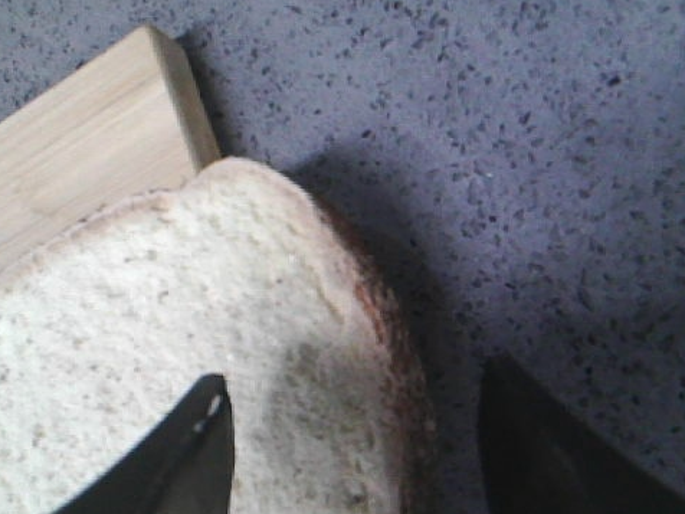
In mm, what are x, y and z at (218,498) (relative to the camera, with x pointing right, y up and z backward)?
(-17, -33, -99)

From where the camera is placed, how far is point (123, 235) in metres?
0.162

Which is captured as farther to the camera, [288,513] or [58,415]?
[58,415]

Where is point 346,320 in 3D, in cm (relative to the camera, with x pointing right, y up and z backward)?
(0.1, -1.2, -13.6)

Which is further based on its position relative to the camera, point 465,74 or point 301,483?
point 465,74

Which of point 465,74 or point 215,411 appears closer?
point 215,411

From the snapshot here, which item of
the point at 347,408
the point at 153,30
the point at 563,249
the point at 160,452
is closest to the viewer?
the point at 160,452

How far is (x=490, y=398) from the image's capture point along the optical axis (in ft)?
0.340

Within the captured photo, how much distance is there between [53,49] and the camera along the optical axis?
23.7cm

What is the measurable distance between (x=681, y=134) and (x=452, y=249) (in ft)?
0.177

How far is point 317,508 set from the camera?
0.131 m

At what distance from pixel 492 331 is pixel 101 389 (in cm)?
8.6

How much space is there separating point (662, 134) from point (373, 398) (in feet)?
0.274

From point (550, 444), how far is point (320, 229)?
6.9cm

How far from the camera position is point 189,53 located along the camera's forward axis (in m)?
0.211

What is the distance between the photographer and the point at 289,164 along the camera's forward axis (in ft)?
0.617

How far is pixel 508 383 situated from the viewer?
0.103 meters

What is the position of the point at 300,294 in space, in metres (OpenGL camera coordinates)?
(-0.008, -0.007, -0.141)

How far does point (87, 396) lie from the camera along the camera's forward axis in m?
0.157

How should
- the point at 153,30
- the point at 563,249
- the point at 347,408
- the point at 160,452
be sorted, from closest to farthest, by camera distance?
1. the point at 160,452
2. the point at 347,408
3. the point at 563,249
4. the point at 153,30

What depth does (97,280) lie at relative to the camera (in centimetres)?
16.2

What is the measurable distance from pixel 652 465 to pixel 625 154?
6.4 cm

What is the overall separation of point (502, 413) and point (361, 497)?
42 millimetres
